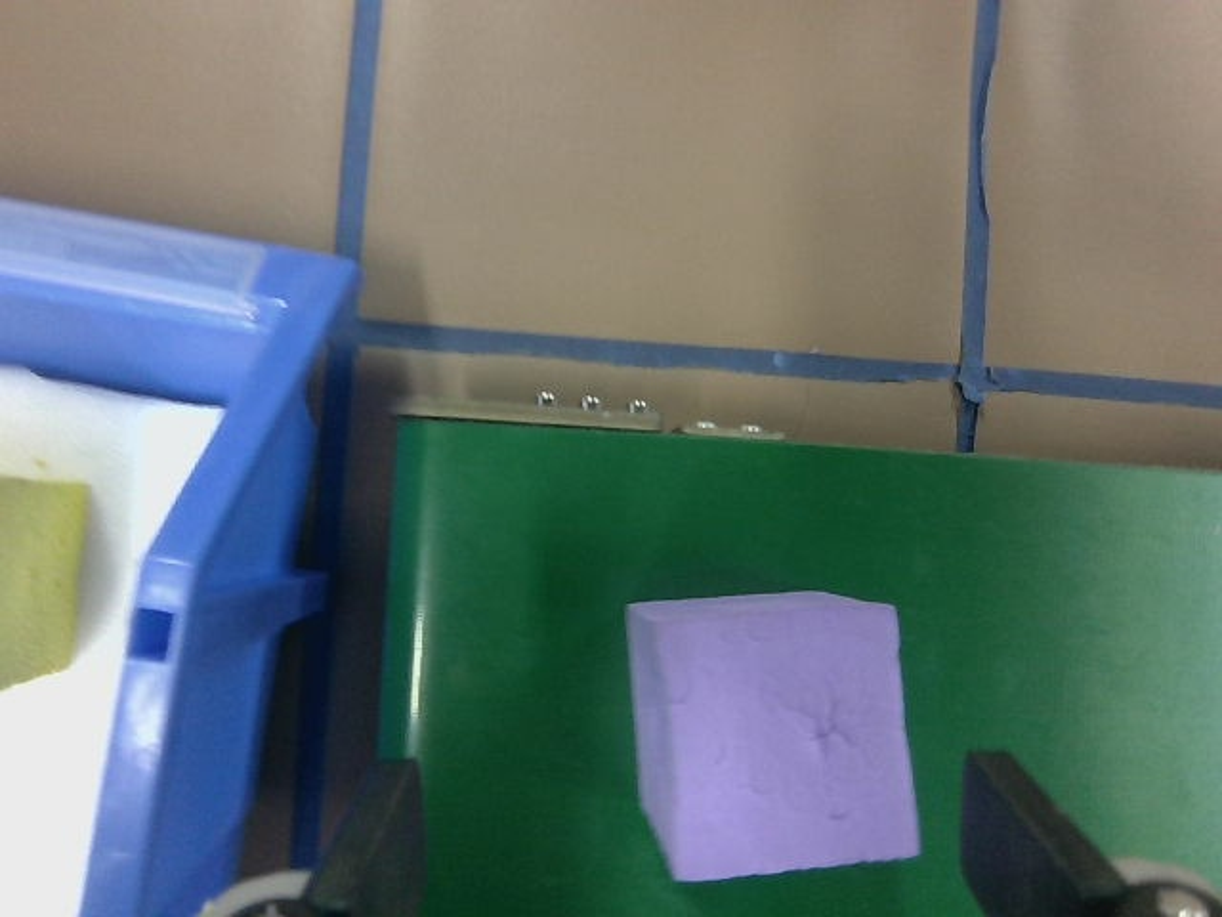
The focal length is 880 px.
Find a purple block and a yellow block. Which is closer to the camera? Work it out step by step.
Purple block: pixel (774, 768), depth ≈ 20.0 cm
Yellow block: pixel (44, 514), depth ≈ 26.3 cm
Compare the depths: 20.0 < 26.3
Closer to the camera: purple block
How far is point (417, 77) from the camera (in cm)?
33.5
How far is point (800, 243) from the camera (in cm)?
34.5
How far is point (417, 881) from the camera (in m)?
0.137
